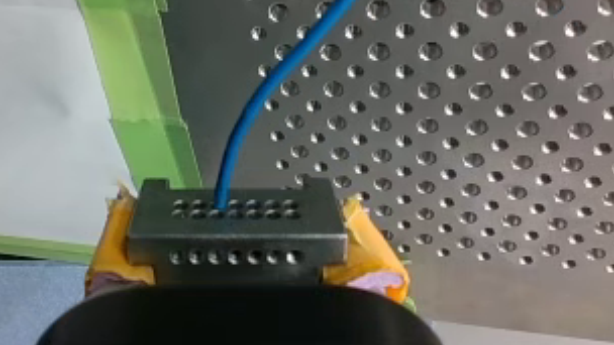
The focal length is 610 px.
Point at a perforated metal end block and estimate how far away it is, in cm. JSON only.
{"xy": [265, 243], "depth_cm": 11.2}
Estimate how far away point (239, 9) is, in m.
0.260
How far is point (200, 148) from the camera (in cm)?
32.8
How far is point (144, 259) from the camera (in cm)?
11.4
